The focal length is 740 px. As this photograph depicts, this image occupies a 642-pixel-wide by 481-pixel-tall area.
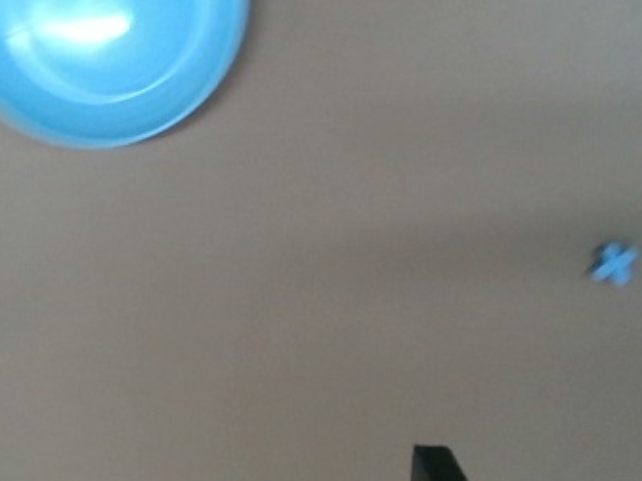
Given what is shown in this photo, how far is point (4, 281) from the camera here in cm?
52.4

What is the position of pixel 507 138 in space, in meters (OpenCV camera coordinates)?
(0.128, -0.072, 0.528)

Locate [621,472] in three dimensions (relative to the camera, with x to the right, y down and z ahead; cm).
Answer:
(22.4, 17.3, 58.9)

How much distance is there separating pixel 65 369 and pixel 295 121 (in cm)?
25.1

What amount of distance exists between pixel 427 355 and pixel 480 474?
0.104m

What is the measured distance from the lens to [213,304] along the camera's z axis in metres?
0.538

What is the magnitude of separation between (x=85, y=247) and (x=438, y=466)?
16.88 inches

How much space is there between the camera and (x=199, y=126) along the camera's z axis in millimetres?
511

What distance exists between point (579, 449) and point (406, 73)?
0.310 metres

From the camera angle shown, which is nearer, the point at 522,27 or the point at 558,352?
the point at 522,27

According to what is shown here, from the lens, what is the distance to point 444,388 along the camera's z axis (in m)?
0.565

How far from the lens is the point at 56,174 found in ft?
1.674

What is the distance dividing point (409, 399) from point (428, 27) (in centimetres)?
26.9

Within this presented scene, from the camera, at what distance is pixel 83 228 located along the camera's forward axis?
520mm

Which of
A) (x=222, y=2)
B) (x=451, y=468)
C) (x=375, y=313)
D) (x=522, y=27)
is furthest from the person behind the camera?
(x=375, y=313)

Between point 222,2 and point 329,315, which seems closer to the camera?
point 222,2

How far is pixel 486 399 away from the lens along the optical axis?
0.569 m

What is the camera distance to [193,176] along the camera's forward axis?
20.38 inches

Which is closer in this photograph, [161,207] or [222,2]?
[222,2]

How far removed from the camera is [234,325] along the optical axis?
54.3cm

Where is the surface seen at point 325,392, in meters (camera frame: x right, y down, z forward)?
(0.002, 0.112, 0.559)

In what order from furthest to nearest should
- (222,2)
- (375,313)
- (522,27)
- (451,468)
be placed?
(375,313) > (522,27) > (222,2) > (451,468)

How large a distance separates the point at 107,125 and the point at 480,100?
256mm
